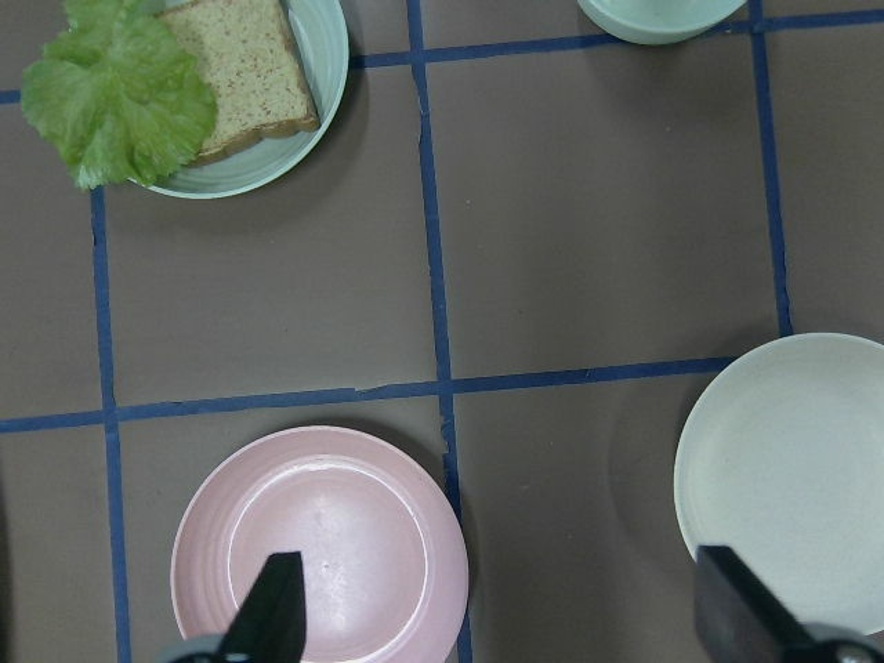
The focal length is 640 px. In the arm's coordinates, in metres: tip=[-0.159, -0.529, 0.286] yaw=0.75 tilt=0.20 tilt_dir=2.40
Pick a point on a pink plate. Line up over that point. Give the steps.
Pink plate: at (329, 493)
Where the gripper would land: (474, 449)
Gap right in the picture ≈ -0.105 m
Gap up in the picture ≈ -0.029 m
Picture right, in the arm's axes = (cos(yaw), sin(yaw)) = (cos(0.75), sin(0.75)) = (0.732, 0.682)
Picture up, in the arm's axes = (-sin(yaw), cos(yaw)) = (-0.682, 0.732)
Move = gap right × picture right + gap up × picture up = -0.105 × (0.732, 0.682) + (-0.029) × (-0.682, 0.732) = (-0.057, -0.093) m
Target = tip + move = (-0.159, -0.529) + (-0.057, -0.093) = (-0.216, -0.622) m
Length of the move = √((-0.057)² + (-0.093)²) = 0.109 m
Lined up already (within 0.02 m)? 0.109 ≥ 0.02, so no
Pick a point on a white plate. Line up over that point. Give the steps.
White plate: at (781, 448)
Where the gripper would land: (474, 449)
Gap right in the picture ≈ 0.210 m
Gap up in the picture ≈ -0.002 m
Picture right, in the arm's axes = (cos(yaw), sin(yaw)) = (cos(0.75), sin(0.75)) = (0.732, 0.682)
Picture up, in the arm's axes = (-sin(yaw), cos(yaw)) = (-0.682, 0.732)
Move = gap right × picture right + gap up × picture up = 0.210 × (0.732, 0.682) + (-0.002) × (-0.682, 0.732) = (0.155, 0.142) m
Target = tip + move = (-0.159, -0.529) + (0.155, 0.142) = (-0.004, -0.387) m
Length of the move = √(0.155² + 0.142²) = 0.210 m
Lined up already (within 0.02 m)? 0.210 ≥ 0.02, so no
